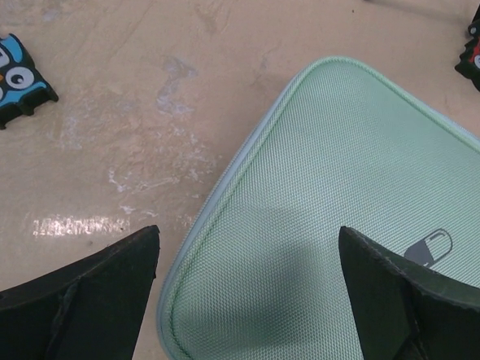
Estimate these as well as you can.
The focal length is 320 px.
The TCP must translate sideways to align with the blue owl tag at column 24, row 90, by 16.7 cm to the left.
In the gripper's forward direction, the gap from the tips to the blue owl tag at column 24, row 90 measures 12.4 cm.
